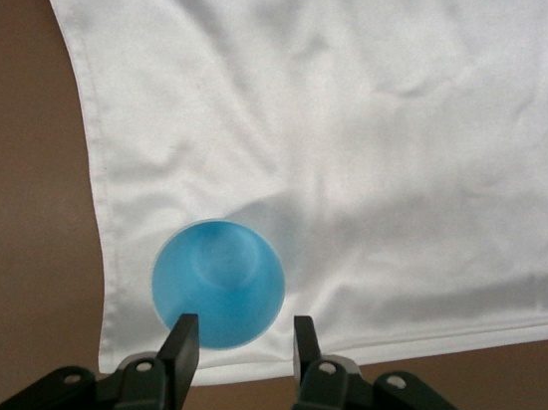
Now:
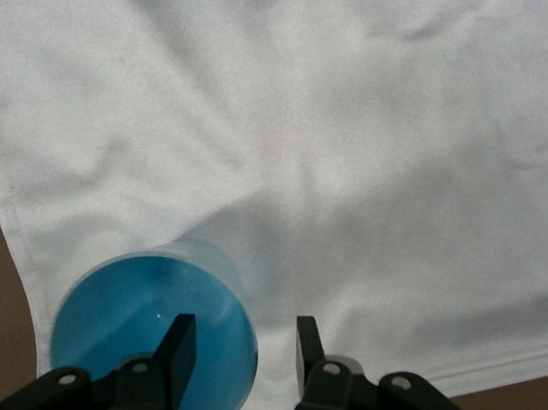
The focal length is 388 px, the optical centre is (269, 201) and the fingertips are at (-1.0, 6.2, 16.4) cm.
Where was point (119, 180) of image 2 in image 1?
[184, 172]
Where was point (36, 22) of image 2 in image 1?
[141, 53]
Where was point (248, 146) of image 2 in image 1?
[280, 158]
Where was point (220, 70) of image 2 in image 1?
[267, 102]
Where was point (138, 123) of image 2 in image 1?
[203, 132]
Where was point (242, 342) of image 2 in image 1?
[261, 301]
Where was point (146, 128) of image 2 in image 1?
[208, 137]
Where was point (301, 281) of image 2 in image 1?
[307, 260]
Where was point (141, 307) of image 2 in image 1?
[188, 267]
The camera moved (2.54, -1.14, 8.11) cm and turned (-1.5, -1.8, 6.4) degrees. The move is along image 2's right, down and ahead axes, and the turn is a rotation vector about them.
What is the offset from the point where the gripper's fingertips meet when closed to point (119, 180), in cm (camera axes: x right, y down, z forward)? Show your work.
In image 1: (184, 172)
Lens distortion: small
With the camera's turn undone = (184, 172) rotated by (1.5, 1.8, -6.4) degrees = (193, 171)
Disparity in x = 193 − 119 = 74 px
Pixels from centre = 193 − 269 = -76 px
Depth = (focal length × move right − pixels from centre × move ahead) / disparity = (388 × 2.54 − (-76) × 8.11) / 74 = (985.52 − (-616.36)) / 74 = 1601.88 / 74 = 21.6 cm
Right of the camera = (x − centre x) × depth / focal length = (119 − 269) × 21.6 / 388 = -8.4 cm
Down from the camera = (y − centre y) × depth / focal length = (180 − 201) × 21.6 / 388 = -1.2 cm
Offset = (right, down, depth) − fingertips = (-8.4, -1.2, 21.6) − (-1.0, 6.2, 16.4) = (-7.4, -7.4, 5.2) cm
Between the fingers? no
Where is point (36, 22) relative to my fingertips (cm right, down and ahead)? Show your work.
In image 1: (141, 53)
Lens distortion: small
With the camera's turn undone = (141, 53) rotated by (1.5, 1.8, -6.4) degrees = (137, 57)
Disparity in x = 137 − 36 = 101 px
Pixels from centre = 137 − 269 = -132 px
Depth = (focal length × move right − pixels from centre × move ahead) / disparity = (388 × 2.54 − (-132) × 8.11) / 101 = (985.52 − (-1070.52)) / 101 = 2056.04 / 101 = 20.4 cm
Right of the camera ≈ -12.4 cm
Down from the camera ≈ -9.6 cm
Offset = (right, down, depth) − fingertips = (-12.4, -9.6, 20.4) − (-1.0, 6.2, 16.4) = (-11.4, -15.8, 4.0) cm
Between the fingers? no
